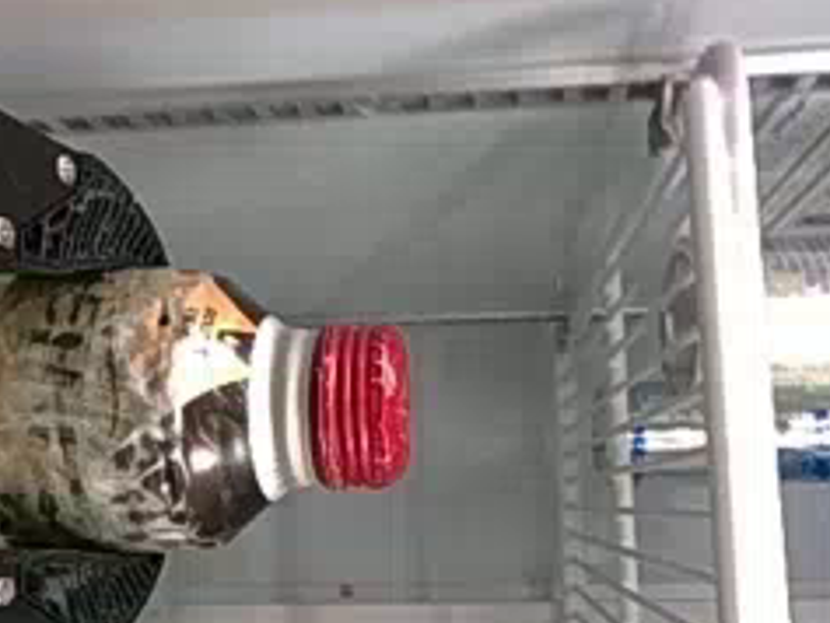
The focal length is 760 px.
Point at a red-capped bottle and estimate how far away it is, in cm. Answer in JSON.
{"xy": [99, 411], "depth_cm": 14.0}
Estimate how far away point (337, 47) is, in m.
0.216
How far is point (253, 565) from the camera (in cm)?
53.3
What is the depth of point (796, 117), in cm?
25.4
